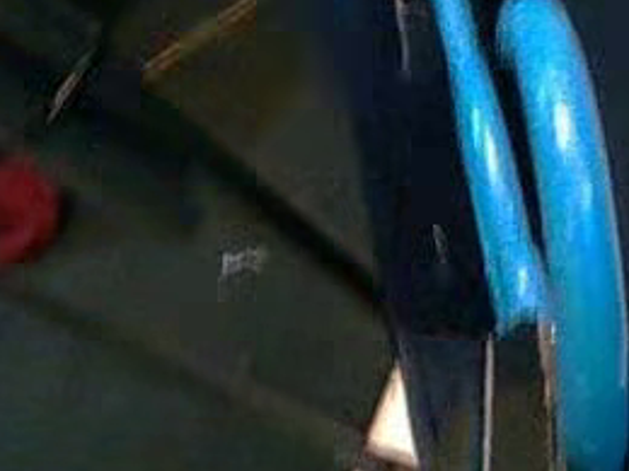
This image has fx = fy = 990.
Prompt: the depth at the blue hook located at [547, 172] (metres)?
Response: It's 0.087 m away.

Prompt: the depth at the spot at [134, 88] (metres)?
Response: It's 0.243 m away.

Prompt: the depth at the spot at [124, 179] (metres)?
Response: It's 0.247 m away.

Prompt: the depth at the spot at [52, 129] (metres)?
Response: It's 0.234 m away.

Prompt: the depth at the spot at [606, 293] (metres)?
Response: It's 0.082 m away.

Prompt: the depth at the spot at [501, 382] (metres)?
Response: It's 0.084 m away.

